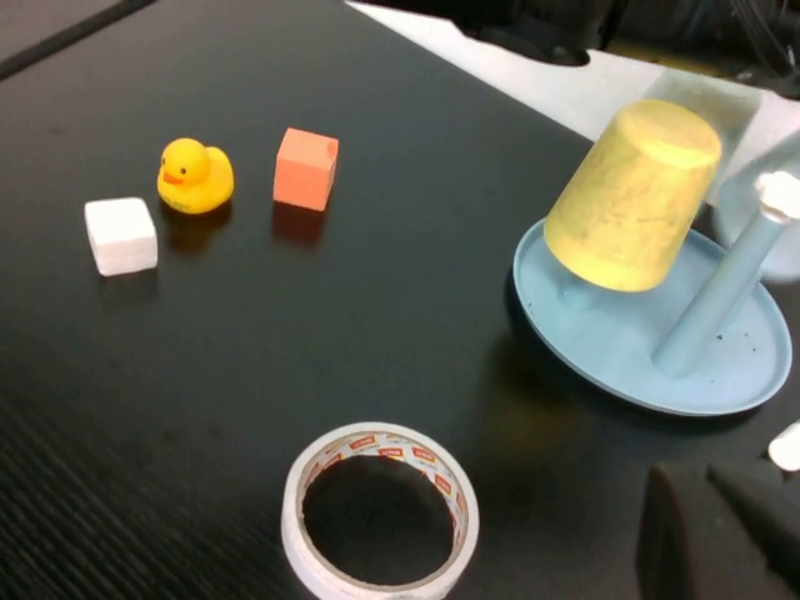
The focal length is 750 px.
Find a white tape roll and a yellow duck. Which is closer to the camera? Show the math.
White tape roll: pixel (395, 443), depth ≈ 36.5 cm
Yellow duck: pixel (195, 174), depth ≈ 44.0 cm
Compare the depths: 36.5 < 44.0
Closer: white tape roll
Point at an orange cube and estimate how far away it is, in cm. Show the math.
Position in the image: (306, 155)
Edge pixels: (297, 206), (313, 134)
Apparent span = √((313 - 297)² + (206 - 134)²) = 74 px
True span ≈ 4.6 cm
Distance from the camera = focal length × true span / apparent span = 750 × 4.6 / 74 = 46.6 cm
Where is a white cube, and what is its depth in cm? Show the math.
Position in the image: (120, 228)
Edge pixels: (116, 198), (128, 272)
Apparent span = √((128 - 116)² + (272 - 198)²) = 75 px
True span ≈ 4.1 cm
Distance from the camera = focal length × true span / apparent span = 750 × 4.1 / 75 = 41.0 cm
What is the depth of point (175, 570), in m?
0.317
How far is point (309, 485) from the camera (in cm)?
35.2
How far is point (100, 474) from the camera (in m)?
0.338
